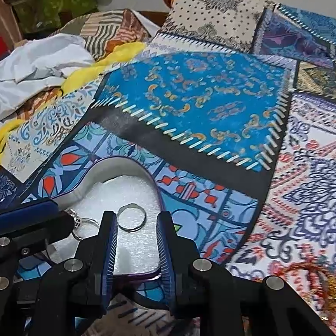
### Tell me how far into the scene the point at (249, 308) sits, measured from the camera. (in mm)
70 millimeters

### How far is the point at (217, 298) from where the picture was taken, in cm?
6.5 centimeters

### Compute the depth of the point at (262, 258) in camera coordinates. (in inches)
5.2 inches

